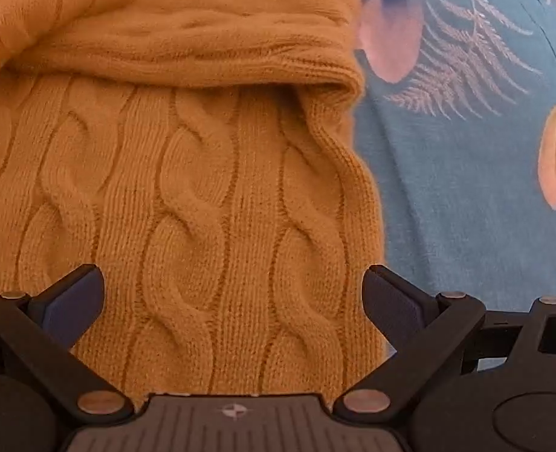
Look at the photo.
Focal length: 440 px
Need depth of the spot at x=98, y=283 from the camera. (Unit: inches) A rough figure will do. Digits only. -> 5
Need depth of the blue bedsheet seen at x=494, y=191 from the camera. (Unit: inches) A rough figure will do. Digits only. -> 10
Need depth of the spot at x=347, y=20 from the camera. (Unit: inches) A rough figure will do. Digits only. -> 9
